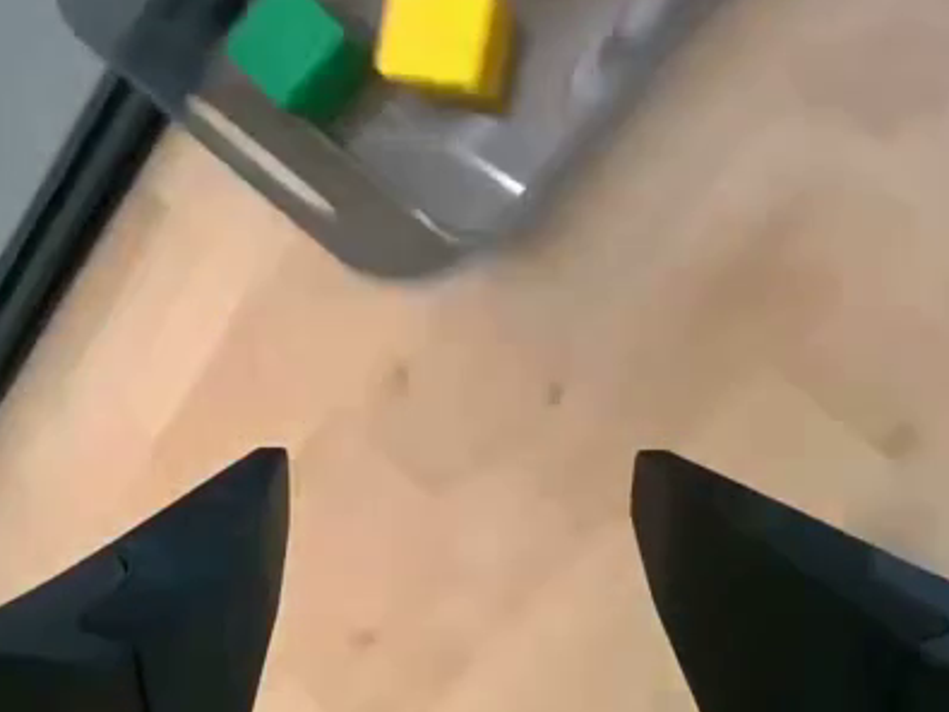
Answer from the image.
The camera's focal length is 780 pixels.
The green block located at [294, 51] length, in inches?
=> The estimated length of the green block located at [294, 51] is 1.6 in.
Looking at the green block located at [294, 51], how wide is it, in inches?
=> The true width of the green block located at [294, 51] is 1.2 in.
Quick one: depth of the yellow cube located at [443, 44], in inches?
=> Looking through the camera, the yellow cube located at [443, 44] is about 8.4 in away.
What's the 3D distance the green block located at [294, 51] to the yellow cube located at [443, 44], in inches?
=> The segment joining the green block located at [294, 51] and the yellow cube located at [443, 44] has a length of 1.8 in.
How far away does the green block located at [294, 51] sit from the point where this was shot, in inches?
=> The distance between the camera and the green block located at [294, 51] comes out to 9.0 in.
